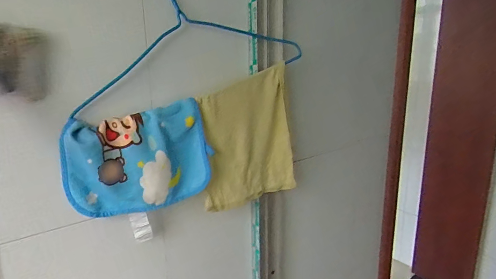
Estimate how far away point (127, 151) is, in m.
0.492
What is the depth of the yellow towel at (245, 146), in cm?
62.3
